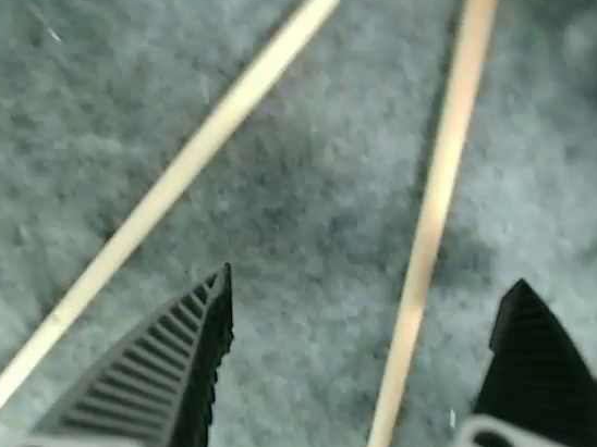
The 3D distance between the point at column 516, row 153 and the point at column 308, row 361 comes to 8.0 cm.
The camera is separated from the point at column 413, row 230 by 13.2 cm.
The range from the camera to the point at column 528, row 193 is 12.9 cm.
The point at column 326, row 272 and the point at column 355, row 249 are 1.0 cm apart.
In the real scene, the point at column 528, row 193 and the point at column 295, row 228 are separated by 6.1 cm, point to point.
